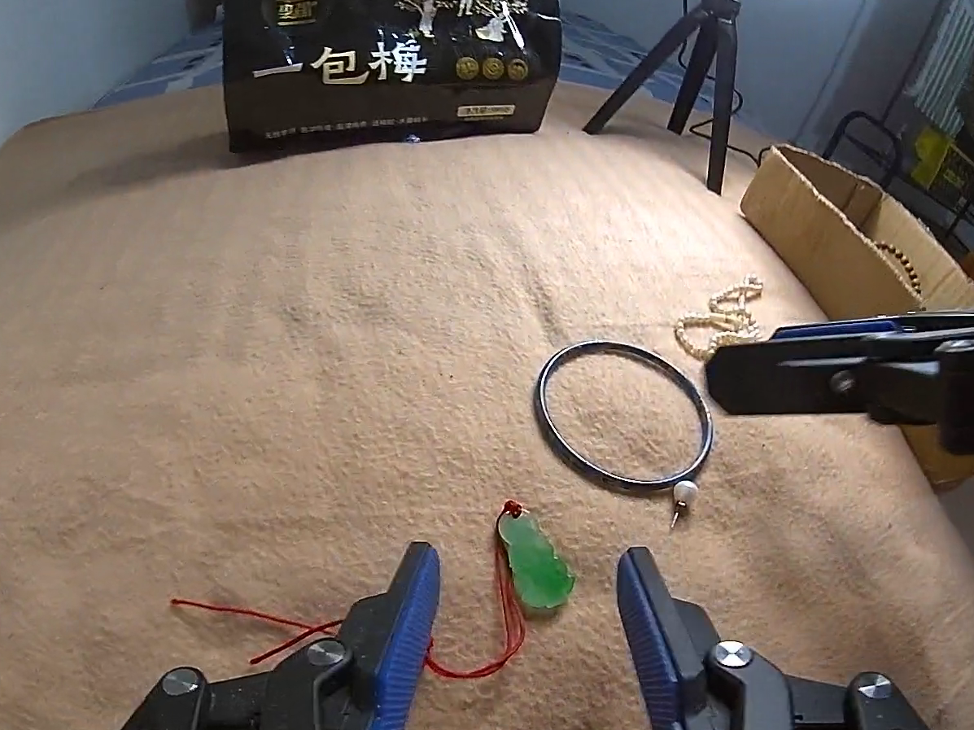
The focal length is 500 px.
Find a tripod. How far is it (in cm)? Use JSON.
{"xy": [714, 18], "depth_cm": 28.3}
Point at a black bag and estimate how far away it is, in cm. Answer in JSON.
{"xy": [388, 36], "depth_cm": 23.7}
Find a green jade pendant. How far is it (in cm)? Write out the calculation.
Position in the image: (542, 579)
Edges: (521, 514), (553, 609)
Span in pixels = √((553 - 521)² + (609 - 514)²) = 100 px
Real span ≈ 3.0 cm
Depth = focal length × real span / span in pixels = 500 × 3.0 / 100 = 15.0 cm
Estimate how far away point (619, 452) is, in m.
0.18
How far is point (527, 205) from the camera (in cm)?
26.6
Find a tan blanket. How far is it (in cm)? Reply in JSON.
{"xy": [166, 366], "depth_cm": 15.5}
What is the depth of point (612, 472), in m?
0.17
